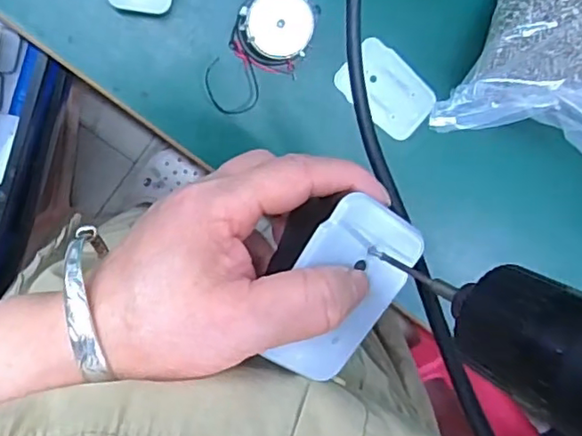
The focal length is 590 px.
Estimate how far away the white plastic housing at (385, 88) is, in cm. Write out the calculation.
Opposite edges: (344, 64), (417, 127)
Actual size ≈ 7.0 cm
Apparent size = √((417 − 344)² + (127 − 64)²) = 96 px
Distance = focal length × actual size ÷ apparent size = 590 × 7.0 ÷ 96 = 43.0 cm
